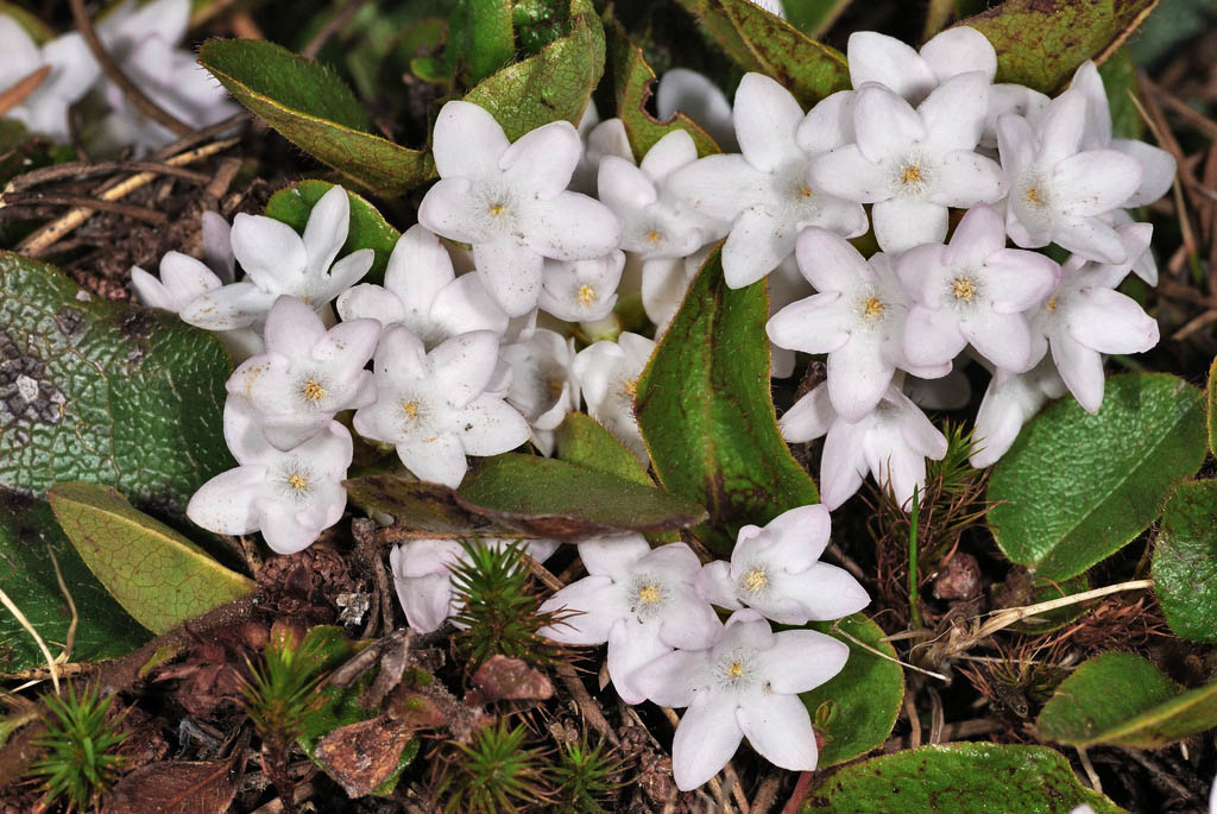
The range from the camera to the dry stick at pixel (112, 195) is 0.163 metres.
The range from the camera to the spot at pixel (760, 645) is 0.132 metres.
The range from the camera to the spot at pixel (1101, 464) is 0.148 metres.
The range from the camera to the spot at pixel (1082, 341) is 0.138 metres.
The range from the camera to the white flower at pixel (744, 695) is 0.133 metres.
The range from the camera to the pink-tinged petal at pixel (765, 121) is 0.140 metres.
